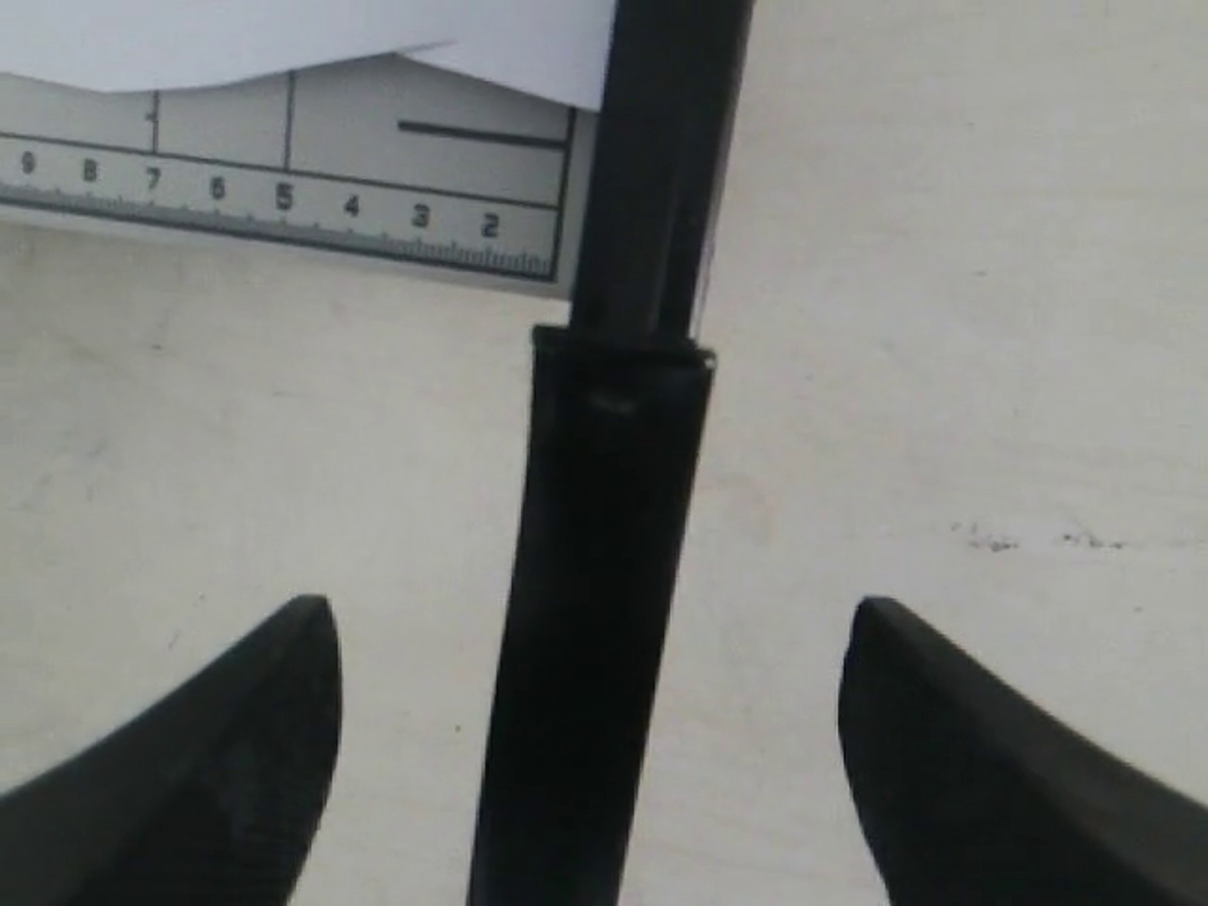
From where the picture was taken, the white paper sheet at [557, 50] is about 11.4 cm away.
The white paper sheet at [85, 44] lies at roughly 13.3 cm from the camera.
